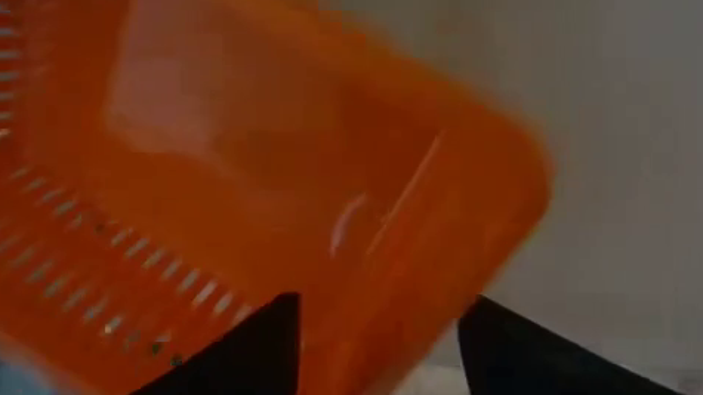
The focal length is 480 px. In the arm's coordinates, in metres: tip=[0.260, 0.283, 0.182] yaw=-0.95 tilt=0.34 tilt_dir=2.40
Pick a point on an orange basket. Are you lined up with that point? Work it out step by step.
Orange basket: at (162, 154)
Spot straight below the gripper: (471, 140)
Offset right in the image ≈ -0.132 m
Offset up in the image ≈ 0.006 m, after correcting for the viewing angle (in raw pixels, the point is below the landing spot)
Image right, in the arm's axes = (cos(yaw), sin(yaw)) = (cos(-0.95), sin(-0.95)) = (0.582, -0.813)
Image up, in the arm's axes = (-sin(yaw), cos(yaw)) = (0.813, 0.582)
Move = offset right · image right + offset up · image up = -0.132 · (0.582, -0.813) + 0.006 · (0.813, 0.582) = (-0.072, 0.111) m
Goal = tip + move = (0.260, 0.283) + (-0.072, 0.111) = (0.188, 0.394) m
Distance to move = √((-0.072)² + 0.111²) = 0.132 m
Lined up (within 0.02 m)? 0.132 ≥ 0.02, so no
